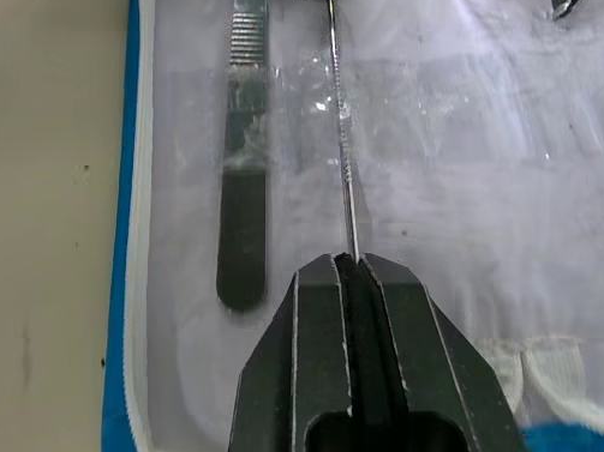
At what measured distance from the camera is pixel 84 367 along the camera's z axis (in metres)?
0.106

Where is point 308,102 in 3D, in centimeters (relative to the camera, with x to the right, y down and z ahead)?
(0.2, -3.3, 12.8)

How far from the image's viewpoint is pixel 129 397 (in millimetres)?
103

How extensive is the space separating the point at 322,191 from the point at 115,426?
0.072m

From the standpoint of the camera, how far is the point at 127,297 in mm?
110

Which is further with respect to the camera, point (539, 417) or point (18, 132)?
point (18, 132)

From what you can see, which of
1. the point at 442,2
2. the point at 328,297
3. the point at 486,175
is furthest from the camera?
the point at 442,2

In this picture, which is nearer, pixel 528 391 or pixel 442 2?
pixel 528 391

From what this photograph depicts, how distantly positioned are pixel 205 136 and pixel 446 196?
2.49 inches

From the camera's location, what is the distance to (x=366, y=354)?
0.222 ft

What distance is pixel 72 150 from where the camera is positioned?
123 millimetres

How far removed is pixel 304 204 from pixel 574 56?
3.69 inches

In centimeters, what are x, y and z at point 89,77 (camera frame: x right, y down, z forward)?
(-5.9, -4.1, 13.1)

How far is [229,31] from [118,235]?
0.065 metres

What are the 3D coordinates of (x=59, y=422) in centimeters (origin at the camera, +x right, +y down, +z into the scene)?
(-5.3, 4.3, 10.2)

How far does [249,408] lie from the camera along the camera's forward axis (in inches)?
2.34

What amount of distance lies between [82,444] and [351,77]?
0.112 meters

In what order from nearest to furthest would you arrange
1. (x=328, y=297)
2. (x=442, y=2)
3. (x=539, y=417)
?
(x=328, y=297)
(x=539, y=417)
(x=442, y=2)

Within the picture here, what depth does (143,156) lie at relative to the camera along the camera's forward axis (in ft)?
0.403

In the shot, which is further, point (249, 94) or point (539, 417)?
point (249, 94)

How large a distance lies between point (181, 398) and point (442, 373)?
62mm

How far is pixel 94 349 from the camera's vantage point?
10.7 cm

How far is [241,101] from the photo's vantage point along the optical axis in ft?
0.419
